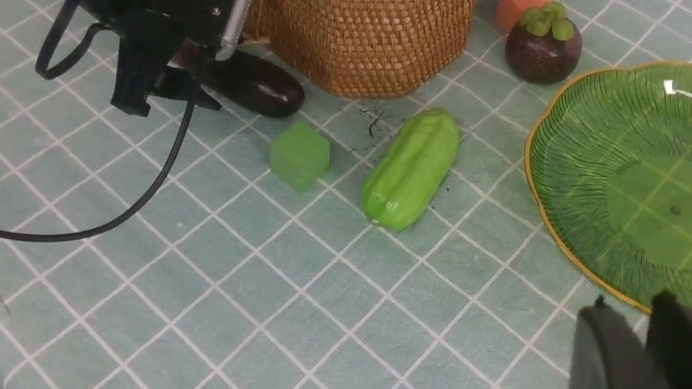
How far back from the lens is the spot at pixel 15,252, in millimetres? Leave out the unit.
527
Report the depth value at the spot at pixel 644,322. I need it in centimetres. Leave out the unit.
50.3
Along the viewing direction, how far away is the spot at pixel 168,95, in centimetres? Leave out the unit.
53.0
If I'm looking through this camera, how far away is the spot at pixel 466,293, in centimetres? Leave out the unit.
51.7
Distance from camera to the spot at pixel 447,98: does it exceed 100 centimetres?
No.
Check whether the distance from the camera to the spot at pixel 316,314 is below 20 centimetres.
No.
